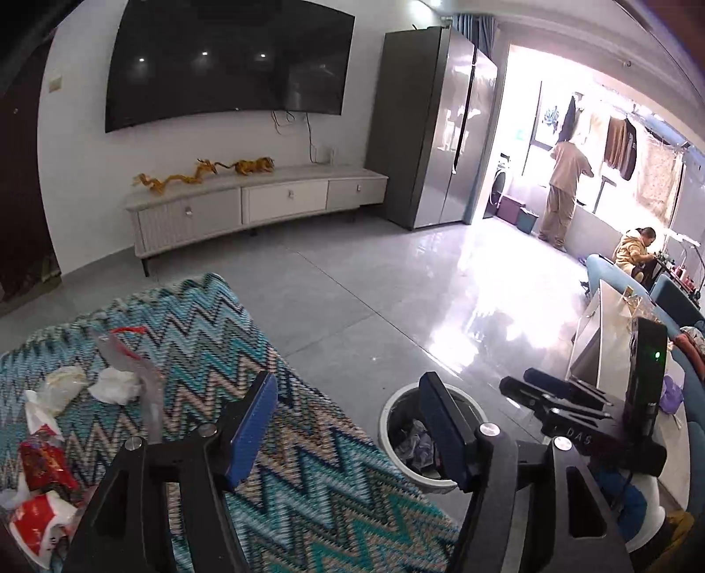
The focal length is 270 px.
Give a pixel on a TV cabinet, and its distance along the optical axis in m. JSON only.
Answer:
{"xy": [265, 203], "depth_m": 1.445}

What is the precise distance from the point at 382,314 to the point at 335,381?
41.7cm

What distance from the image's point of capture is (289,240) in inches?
63.89

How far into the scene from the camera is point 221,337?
0.329 meters

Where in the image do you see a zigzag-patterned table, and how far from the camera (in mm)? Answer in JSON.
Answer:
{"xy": [281, 441], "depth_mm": 236}

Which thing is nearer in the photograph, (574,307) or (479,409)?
(479,409)

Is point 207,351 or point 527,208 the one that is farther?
point 527,208

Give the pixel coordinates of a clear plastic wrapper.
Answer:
(148, 387)

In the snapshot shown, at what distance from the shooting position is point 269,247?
5.021 feet

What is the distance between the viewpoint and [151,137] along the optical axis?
0.951 meters

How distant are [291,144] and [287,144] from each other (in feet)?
0.111

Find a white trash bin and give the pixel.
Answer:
(398, 458)

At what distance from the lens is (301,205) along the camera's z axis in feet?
5.323

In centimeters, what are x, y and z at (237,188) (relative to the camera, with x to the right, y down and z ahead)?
(-59.5, -63.8, 127.2)

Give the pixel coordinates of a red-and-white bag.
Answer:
(37, 524)

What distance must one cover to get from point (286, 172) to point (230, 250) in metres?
0.604

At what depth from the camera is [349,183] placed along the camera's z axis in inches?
69.38

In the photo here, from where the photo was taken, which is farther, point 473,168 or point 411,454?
point 473,168

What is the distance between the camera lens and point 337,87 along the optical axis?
4.714 ft

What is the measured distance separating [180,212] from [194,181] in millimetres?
219

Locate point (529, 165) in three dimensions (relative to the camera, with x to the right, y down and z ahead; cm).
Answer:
(256.6, -200.9, 280.2)

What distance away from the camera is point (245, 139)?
4.461 ft
